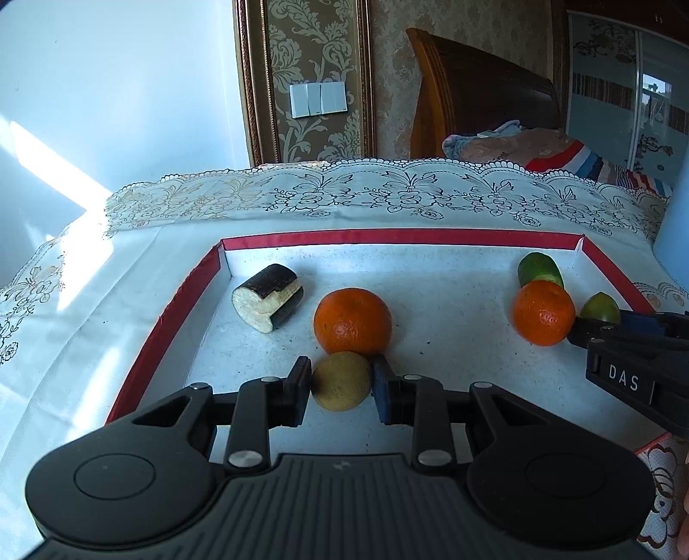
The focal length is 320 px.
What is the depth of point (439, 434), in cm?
6.9
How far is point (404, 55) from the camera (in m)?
0.896
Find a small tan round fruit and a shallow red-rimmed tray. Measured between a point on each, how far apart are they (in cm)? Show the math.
Small tan round fruit: at (341, 381), depth ≈ 13.6 cm
Shallow red-rimmed tray: at (172, 319), depth ≈ 17.6 cm
Gap across the image ≈ 10.4 cm
Depth gap = 17.6 - 13.6 = 4.0 cm
Straight-line distance = √(gap across the image² + depth gap²) = √(10.4² + 4.0²) = 11.1 cm
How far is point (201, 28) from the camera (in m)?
0.500
